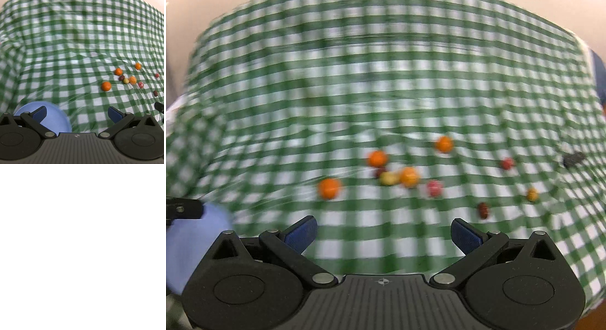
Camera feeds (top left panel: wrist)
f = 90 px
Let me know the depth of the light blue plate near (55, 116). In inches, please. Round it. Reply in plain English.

Looking through the camera, the light blue plate near (55, 116) is about 11 in away.

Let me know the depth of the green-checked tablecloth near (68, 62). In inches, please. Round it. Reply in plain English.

Looking through the camera, the green-checked tablecloth near (68, 62) is about 18 in away.

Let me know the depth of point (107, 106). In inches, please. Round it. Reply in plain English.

Looking through the camera, point (107, 106) is about 13 in away.

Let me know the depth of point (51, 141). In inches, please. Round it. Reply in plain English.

Looking through the camera, point (51, 141) is about 2 in away.

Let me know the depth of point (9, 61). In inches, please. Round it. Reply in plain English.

Looking through the camera, point (9, 61) is about 12 in away.

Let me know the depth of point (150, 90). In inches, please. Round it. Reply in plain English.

Looking through the camera, point (150, 90) is about 15 in away.

